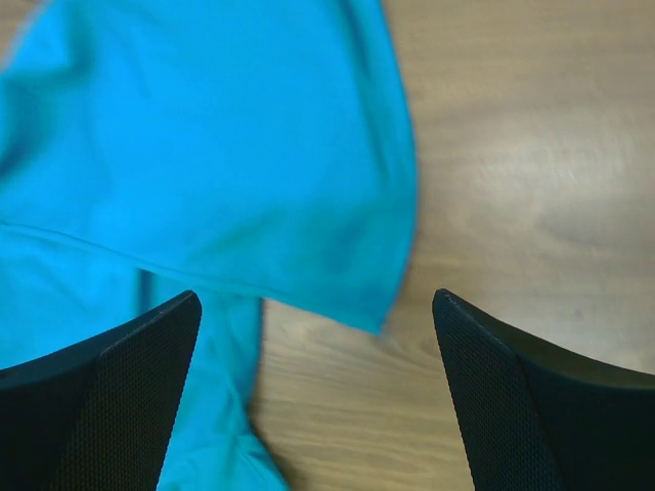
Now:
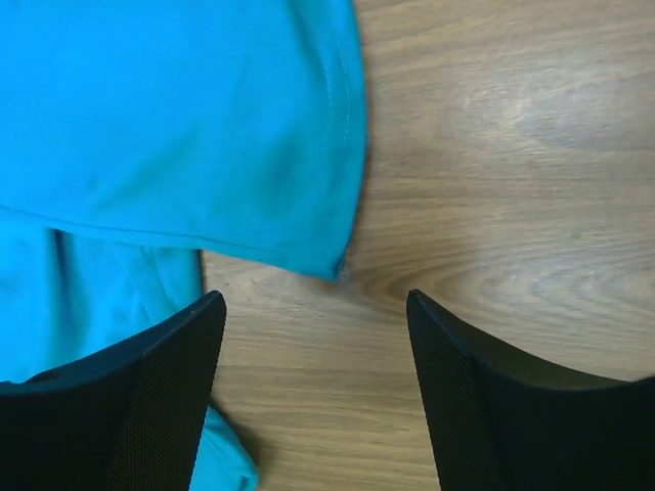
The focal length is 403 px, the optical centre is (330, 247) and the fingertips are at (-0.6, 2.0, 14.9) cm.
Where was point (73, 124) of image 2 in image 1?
[178, 190]
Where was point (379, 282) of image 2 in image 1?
[413, 339]
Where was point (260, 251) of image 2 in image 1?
[317, 303]
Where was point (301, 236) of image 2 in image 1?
[354, 294]
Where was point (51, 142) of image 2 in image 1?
[158, 202]
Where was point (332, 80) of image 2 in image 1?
[391, 176]
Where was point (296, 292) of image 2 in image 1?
[342, 341]
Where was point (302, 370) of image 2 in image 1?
[341, 410]
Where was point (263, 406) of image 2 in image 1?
[302, 439]
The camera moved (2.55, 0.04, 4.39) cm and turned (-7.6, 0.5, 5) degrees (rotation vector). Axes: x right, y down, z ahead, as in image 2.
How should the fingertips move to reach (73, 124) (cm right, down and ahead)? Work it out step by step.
Match in image 1: (178, 190)
Lens distortion: small
With the camera's turn undone = (178, 190) rotated by (7.6, -0.5, -5) degrees = (163, 148)
Shift in x = 163 - 73 = 90 px
Pixels from centre = 163 - 330 = -167 px
Depth = (focal length × move right - pixels from centre × move ahead) / shift = (403 × 2.55 - (-167) × 4.39) / 90 = (1027.65 - (-733.13)) / 90 = 1760.78 / 90 = 19.6 cm
Right of the camera ≈ -12.7 cm
Down from the camera ≈ -6.1 cm
From the fingertips = (right, down, depth) - fingertips = (-12.7, -6.1, 19.6) - (-0.6, 2.0, 14.9) = (-12.1, -8.1, 4.7) cm
Would the fingertips close on that exact spot? no
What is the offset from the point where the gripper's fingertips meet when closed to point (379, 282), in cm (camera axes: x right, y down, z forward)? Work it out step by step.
Match in image 1: (413, 339)
Lens distortion: small
With the camera's turn undone = (413, 339) rotated by (7.6, -0.5, -5) degrees = (413, 277)
Shift in x = 413 - 379 = 34 px
Pixels from centre = 413 - 330 = 83 px
Depth = (focal length × move right - pixels from centre × move ahead) / shift = (403 × 2.55 - 83 × 4.39) / 34 = (1027.65 - 364.37) / 34 = 663.28 / 34 = 19.5 cm
Right of the camera = (x - centre x) × depth / focal length = (379 - 330) × 19.5 / 403 = 2.4 cm
Down from the camera = (y - centre y) × depth / focal length = (282 - 247) × 19.5 / 403 = 1.7 cm
From the fingertips = (right, down, depth) - fingertips = (2.4, 1.7, 19.5) - (-0.6, 2.0, 14.9) = (3.0, -0.3, 4.6) cm
Would the fingertips close on that exact spot? no
